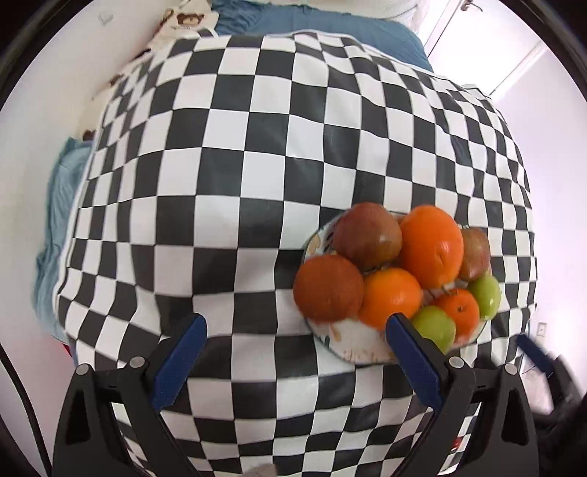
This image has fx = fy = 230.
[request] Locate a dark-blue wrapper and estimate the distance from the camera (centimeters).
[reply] There isn't a dark-blue wrapper in this view.
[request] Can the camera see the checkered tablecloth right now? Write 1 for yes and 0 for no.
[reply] 1
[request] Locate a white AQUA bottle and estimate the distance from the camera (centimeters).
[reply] I can't answer that: there isn't a white AQUA bottle in the photo.
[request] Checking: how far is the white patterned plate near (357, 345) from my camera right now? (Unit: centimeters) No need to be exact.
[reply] 20 centimetres or so.
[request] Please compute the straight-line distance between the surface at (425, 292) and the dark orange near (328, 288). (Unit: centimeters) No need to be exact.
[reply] They're about 13 centimetres apart.
